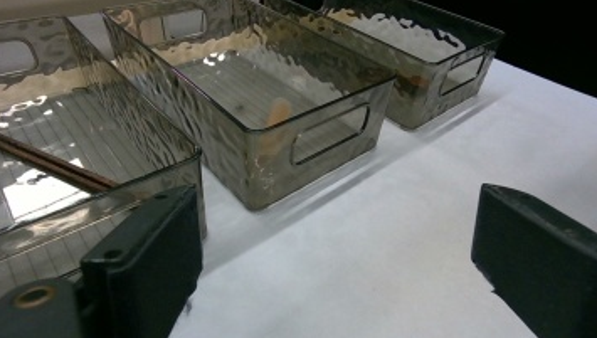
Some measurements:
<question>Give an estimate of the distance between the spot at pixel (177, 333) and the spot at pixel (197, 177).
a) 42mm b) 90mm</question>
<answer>b)</answer>
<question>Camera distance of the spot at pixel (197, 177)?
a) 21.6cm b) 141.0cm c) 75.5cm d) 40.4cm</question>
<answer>a)</answer>
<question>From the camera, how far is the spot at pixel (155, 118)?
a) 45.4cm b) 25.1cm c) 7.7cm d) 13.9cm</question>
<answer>b)</answer>
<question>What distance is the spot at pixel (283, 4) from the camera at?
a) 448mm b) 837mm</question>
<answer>a)</answer>
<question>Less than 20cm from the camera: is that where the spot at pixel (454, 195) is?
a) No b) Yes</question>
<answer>a)</answer>
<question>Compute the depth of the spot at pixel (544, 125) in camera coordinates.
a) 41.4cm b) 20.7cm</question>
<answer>a)</answer>
